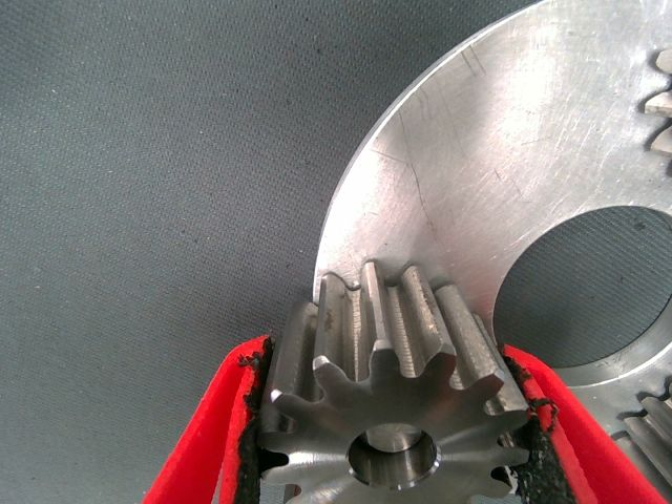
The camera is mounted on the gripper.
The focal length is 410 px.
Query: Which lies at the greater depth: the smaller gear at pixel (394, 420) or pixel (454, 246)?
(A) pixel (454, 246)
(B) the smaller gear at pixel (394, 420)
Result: A
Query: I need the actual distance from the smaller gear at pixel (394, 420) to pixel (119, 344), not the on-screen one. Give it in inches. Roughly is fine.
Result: 3 inches.
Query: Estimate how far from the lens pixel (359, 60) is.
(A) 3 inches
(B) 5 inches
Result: A
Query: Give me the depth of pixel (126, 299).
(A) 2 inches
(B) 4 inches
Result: B
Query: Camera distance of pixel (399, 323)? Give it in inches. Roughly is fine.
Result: 3 inches.
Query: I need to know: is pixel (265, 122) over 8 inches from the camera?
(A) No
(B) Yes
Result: A
